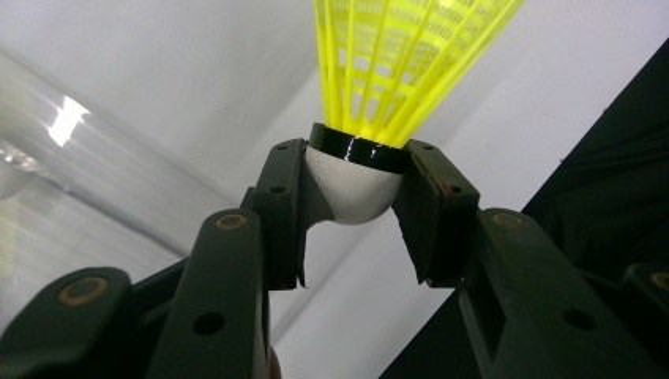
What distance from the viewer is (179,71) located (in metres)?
0.163

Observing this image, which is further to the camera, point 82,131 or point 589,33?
point 589,33

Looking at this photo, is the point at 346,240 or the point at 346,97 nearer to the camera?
the point at 346,97

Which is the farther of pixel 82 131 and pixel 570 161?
pixel 570 161

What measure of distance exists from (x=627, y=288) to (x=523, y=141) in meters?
0.152

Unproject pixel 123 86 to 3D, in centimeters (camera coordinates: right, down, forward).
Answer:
(-9.9, -4.9, 16.1)

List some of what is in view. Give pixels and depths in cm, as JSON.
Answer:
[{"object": "yellow skirt", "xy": [403, 54], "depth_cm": 8.3}]

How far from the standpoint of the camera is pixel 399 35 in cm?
8.2

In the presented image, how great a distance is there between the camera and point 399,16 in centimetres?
8.0

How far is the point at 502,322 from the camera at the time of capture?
6.9 cm

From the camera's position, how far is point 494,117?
0.622 ft

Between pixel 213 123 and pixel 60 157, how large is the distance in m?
0.075

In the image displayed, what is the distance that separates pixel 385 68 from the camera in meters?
0.086

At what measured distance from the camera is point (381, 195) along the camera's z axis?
9.8 centimetres

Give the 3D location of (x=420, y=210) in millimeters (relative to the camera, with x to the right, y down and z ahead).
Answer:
(23, 6, 89)

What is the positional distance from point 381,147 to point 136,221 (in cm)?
14.7

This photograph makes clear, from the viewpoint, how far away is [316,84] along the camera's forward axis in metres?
0.173
